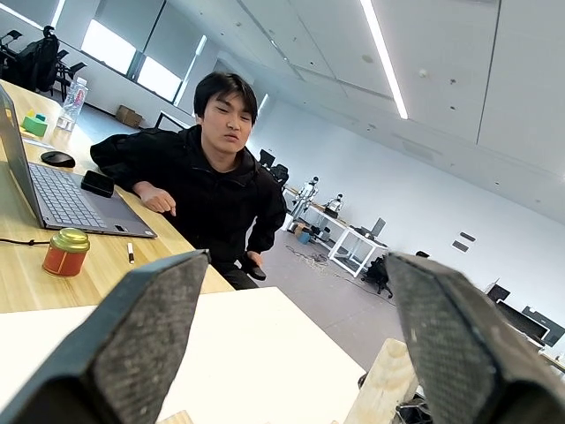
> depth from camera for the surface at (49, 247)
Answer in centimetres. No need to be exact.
44
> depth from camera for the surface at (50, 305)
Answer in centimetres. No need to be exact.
40
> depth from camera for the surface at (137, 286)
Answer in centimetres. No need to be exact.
6
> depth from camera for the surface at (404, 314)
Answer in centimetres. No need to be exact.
8
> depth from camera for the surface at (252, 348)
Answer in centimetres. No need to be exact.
53
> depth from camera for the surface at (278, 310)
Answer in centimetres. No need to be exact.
71
